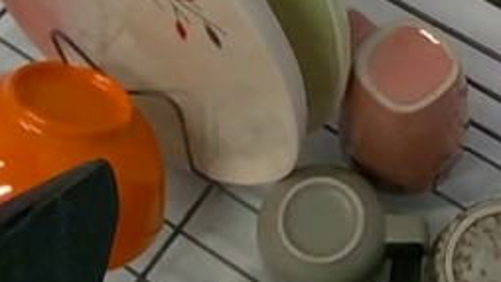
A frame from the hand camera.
<question>Which way, left or right, should the orange bowl at pixel [44, 119] be pushed, as seen from the camera, to bring it to the middle of the picture?</question>
<answer>right</answer>
<question>If the camera were level and pointing due north, would the pink cup be toward the west or east?</question>
<answer>east</answer>
<question>Which side of the image has the orange bowl at pixel [44, 119] in it, right or left?</question>
<answer>left</answer>
